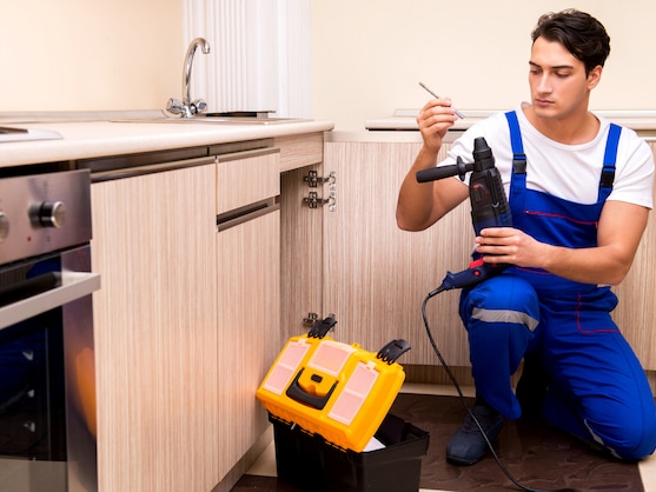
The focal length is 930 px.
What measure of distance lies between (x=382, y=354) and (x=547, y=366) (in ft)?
2.31

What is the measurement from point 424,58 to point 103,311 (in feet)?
7.84

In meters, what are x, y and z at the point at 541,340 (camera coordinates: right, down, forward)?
(0.58, 0.26, 2.51)

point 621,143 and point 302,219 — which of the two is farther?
point 302,219

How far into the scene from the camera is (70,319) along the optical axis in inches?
51.9

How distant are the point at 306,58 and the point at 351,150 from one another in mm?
734

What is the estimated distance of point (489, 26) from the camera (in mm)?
3491

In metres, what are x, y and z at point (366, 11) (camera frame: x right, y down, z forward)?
(0.15, -0.90, 3.56)

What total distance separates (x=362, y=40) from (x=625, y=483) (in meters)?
2.00

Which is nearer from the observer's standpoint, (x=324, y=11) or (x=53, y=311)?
(x=53, y=311)

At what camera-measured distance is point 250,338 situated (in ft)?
7.02

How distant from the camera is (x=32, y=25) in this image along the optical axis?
228cm

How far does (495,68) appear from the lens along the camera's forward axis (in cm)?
350

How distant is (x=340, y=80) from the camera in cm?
362

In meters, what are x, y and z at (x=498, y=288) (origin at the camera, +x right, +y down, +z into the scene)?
(0.43, 0.11, 2.35)

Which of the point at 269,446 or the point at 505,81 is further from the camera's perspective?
the point at 505,81

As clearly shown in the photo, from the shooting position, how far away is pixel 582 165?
241 centimetres

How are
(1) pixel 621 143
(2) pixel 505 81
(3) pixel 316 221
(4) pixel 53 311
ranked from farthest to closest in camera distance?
(2) pixel 505 81 → (3) pixel 316 221 → (1) pixel 621 143 → (4) pixel 53 311

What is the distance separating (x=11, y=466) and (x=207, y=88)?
2.03 meters

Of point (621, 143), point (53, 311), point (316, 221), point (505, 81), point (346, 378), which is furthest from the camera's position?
point (505, 81)

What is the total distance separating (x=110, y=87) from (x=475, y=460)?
57.2 inches

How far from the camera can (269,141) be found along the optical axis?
90.2 inches

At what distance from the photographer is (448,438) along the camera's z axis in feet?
8.32
